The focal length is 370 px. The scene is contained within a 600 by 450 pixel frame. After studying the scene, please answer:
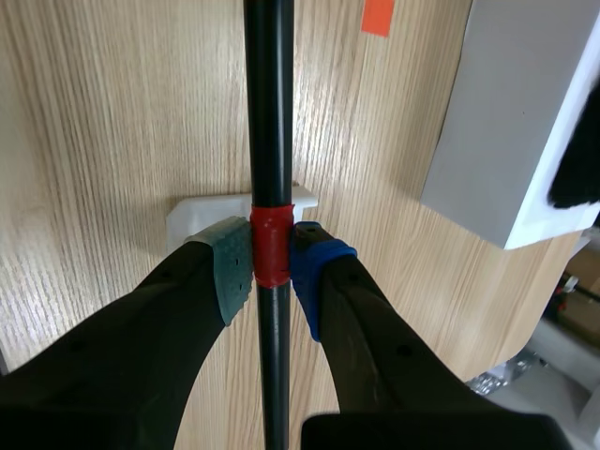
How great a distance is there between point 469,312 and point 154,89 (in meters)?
0.400

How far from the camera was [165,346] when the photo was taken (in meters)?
0.071

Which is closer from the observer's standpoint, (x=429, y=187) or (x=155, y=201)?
(x=155, y=201)

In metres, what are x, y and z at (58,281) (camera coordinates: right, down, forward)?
(-0.127, 0.030, 0.187)

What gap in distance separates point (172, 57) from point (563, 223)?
0.267m

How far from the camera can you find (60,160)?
0.163 metres

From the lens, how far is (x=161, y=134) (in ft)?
0.587

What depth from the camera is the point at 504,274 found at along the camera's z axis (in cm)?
42.2

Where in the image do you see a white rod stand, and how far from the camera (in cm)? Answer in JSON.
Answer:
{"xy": [217, 209], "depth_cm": 20.0}

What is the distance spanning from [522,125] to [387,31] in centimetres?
9.6

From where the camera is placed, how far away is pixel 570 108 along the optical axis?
0.645ft

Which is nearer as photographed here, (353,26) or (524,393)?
(353,26)

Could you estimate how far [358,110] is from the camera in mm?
226

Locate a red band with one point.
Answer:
(270,246)

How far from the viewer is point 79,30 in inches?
5.74

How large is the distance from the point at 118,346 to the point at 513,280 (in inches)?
18.66

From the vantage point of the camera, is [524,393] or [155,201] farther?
[524,393]

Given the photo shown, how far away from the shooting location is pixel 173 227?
185 mm

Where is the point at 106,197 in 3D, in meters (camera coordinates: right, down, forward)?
(-0.098, -0.013, 0.180)
